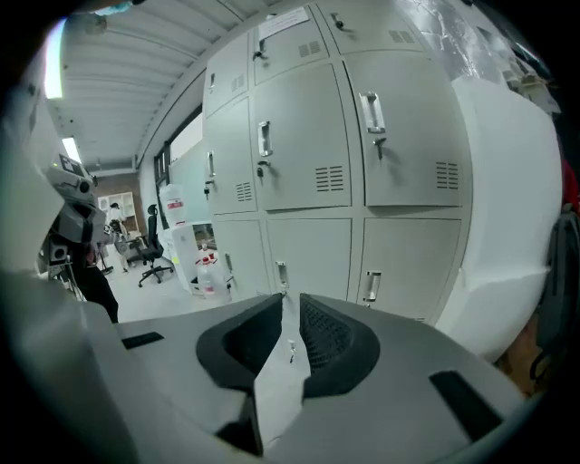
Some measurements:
Depth comparison between the surface at (199, 293) and the surface at (260, 275): which is farther? Answer in a sentence. Answer: For the surface at (199, 293) versus the surface at (260, 275), the deeper object is the surface at (199, 293).
Of the surface at (215, 222) and the surface at (176, 242), which lies nearer to the camera? Answer in a sentence. Answer: In the depth comparison of the surface at (215, 222) and the surface at (176, 242), the closer one is the surface at (215, 222).
Is the surface at (232, 147) out past 900 mm from the camera? Answer: no
the camera and the surface at (391, 236) less than 200 mm apart? Answer: no
From this vantage point, how far off is the surface at (301, 256) (mm)? Answer in a sentence. Answer: The surface at (301, 256) appears at a camera distance of 426 mm.
